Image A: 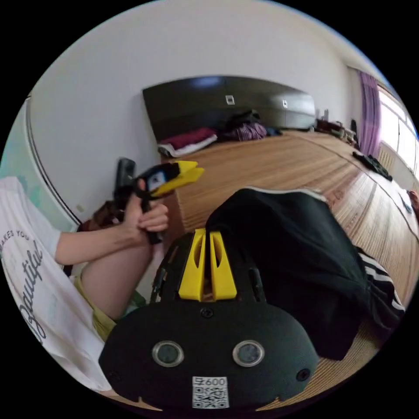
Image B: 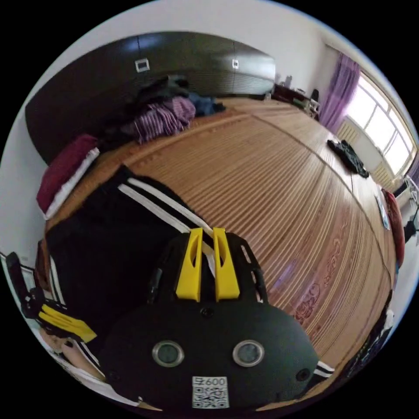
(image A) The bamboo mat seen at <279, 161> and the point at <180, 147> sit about 22.4 inches from each other.
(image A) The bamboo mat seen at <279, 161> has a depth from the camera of 20.1 inches.
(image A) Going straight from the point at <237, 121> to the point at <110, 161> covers 53.9 inches.
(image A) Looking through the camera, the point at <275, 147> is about 25.2 inches away.
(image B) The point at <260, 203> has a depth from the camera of 11.0 inches.
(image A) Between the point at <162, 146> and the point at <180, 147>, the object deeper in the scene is the point at <162, 146>.
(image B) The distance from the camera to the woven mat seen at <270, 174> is 12.7 inches.
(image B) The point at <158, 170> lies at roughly 12.3 inches from the camera.
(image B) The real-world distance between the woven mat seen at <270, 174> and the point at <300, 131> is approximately 22.0 inches.
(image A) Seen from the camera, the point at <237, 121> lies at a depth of 31.6 inches.
